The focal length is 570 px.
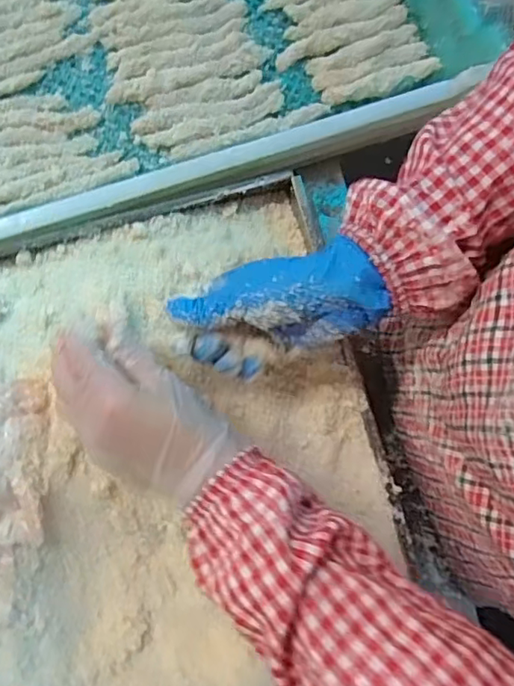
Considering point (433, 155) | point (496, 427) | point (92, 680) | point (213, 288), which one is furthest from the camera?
point (92, 680)

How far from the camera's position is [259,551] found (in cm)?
33.2

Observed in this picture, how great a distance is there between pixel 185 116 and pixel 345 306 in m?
0.244

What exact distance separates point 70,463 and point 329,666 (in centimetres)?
21.2

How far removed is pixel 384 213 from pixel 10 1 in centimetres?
41.2

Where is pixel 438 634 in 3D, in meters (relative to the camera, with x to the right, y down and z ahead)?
(0.088, 0.143, 0.334)

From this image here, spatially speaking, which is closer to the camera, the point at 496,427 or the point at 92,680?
the point at 496,427

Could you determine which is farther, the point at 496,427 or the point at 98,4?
the point at 98,4

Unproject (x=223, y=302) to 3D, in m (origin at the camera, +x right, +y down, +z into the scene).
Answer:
(-0.023, -0.029, 0.375)

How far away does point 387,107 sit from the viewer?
0.487 meters

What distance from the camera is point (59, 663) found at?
0.446m

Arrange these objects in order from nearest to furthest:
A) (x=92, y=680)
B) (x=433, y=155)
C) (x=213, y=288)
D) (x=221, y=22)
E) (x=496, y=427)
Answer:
(x=496, y=427)
(x=433, y=155)
(x=213, y=288)
(x=92, y=680)
(x=221, y=22)

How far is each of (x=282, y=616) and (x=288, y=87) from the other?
1.400 ft

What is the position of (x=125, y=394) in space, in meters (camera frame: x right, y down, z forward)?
(-0.085, 0.031, 0.363)

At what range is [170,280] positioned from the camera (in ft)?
1.523

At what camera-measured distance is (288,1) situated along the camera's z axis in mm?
521

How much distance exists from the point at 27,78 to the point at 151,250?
205 millimetres

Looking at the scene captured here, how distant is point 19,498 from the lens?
0.409 m

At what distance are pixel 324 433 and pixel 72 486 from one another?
0.199 m

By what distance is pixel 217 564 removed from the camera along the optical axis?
0.361 m

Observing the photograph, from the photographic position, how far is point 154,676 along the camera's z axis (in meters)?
0.459

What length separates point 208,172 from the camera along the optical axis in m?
0.468

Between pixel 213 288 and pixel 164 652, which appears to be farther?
pixel 164 652
